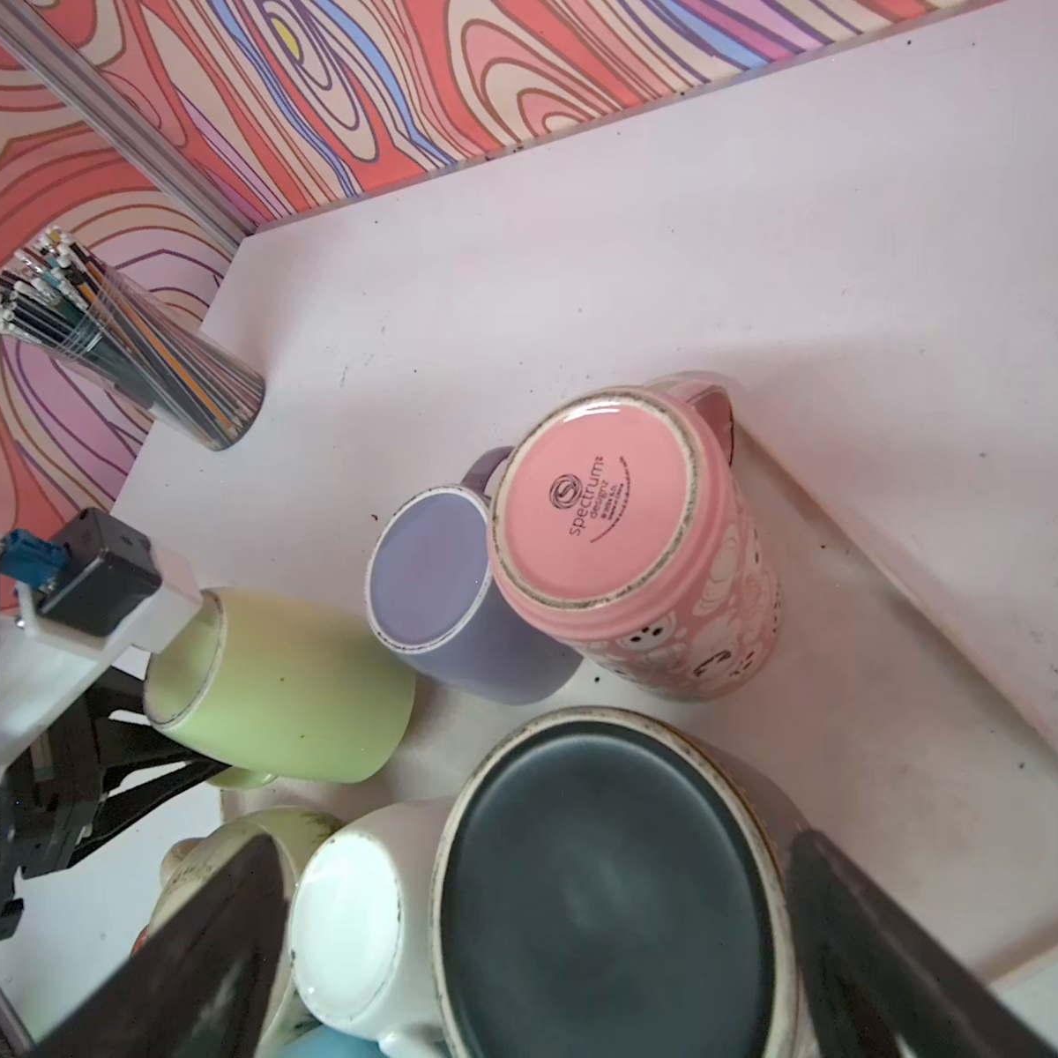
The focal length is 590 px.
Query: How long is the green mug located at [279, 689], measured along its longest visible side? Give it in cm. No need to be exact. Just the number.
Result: 12
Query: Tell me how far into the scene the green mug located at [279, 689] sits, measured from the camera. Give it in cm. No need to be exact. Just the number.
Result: 26
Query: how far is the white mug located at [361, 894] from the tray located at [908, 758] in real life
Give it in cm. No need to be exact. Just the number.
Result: 20
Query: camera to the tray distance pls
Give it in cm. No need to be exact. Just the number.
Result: 22
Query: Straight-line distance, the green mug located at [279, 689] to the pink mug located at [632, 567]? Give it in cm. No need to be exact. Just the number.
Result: 17
